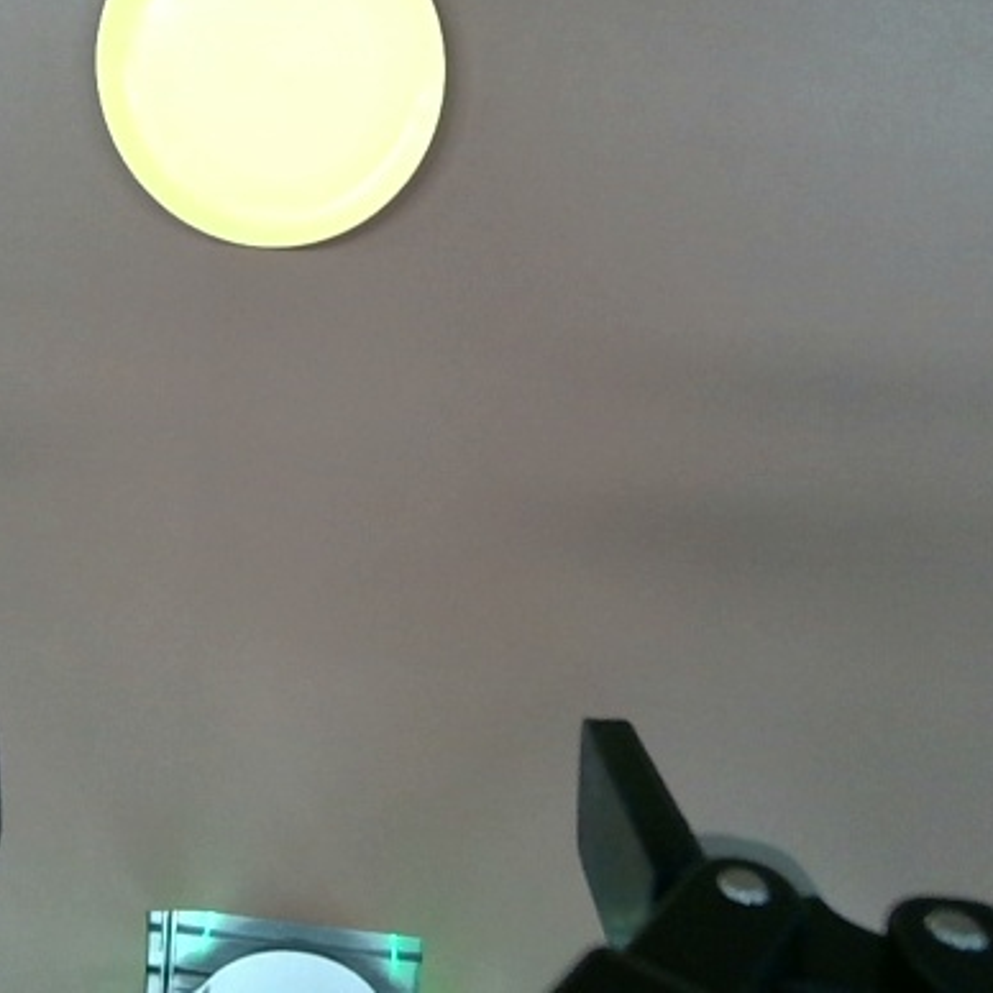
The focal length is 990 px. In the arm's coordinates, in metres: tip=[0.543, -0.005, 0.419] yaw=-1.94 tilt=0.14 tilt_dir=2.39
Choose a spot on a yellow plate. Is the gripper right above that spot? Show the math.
Yellow plate: pixel (270, 39)
Spot straight below the gripper: (377, 306)
Gap right in the image ≈ -0.057 m
Gap up in the image ≈ 0.146 m
Image right, in the arm's axes = (cos(yaw), sin(yaw)) = (cos(-1.94), sin(-1.94)) = (-0.361, -0.933)
Image up, in the arm's axes = (-sin(yaw), cos(yaw)) = (0.933, -0.361)
Move = gap right × image right + gap up × image up = -0.057 × (-0.361, -0.933) + 0.146 × (0.933, -0.361) = (0.157, 0.000) m
Goal = tip + move = (0.543, -0.005) + (0.157, 0.000) = (0.700, -0.005) m
Length of the move = √(0.157² + 0.000²) = 0.157 m
Lined up (within 0.02 m)? 0.157 ≥ 0.02, so no
